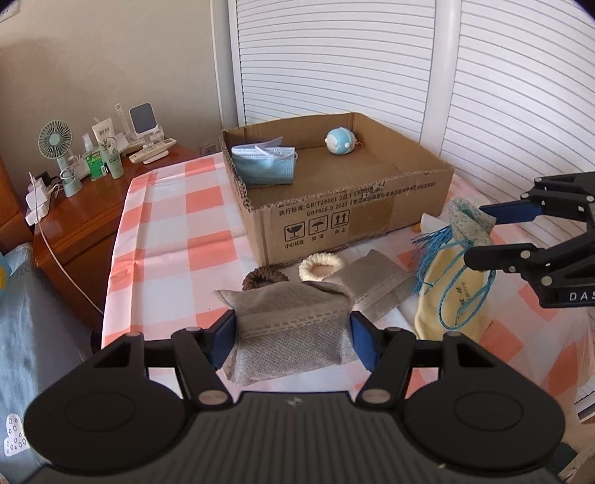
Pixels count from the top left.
**Question:** Is the surface at 198,155 nearer to the camera than the surface at 360,199, or the other way round? Format: JSON
**Answer:** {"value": "surface at 360,199"}

**Question:** Pick the nearer of the surface at 409,84 and the surface at 206,287. Format: JSON
**Answer:** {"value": "surface at 206,287"}

**Question:** If I'm looking through this camera, how far away is the surface at 266,109, in mm? Format: JSON
**Answer:** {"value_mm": 883}

**Question:** Tell me which of the surface at 349,384 and the surface at 209,121 is more distant from the lens. Format: JSON
**Answer:** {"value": "surface at 209,121"}

**Question:** Checking: how far is the surface at 198,155 from the surface at 349,384, in mm? Format: JSON
**Answer:** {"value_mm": 636}

**Question:** Report the point-to-point distance between the surface at 266,109 and the surface at 209,121. I need it in mm. Format: JSON
**Answer:** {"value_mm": 255}

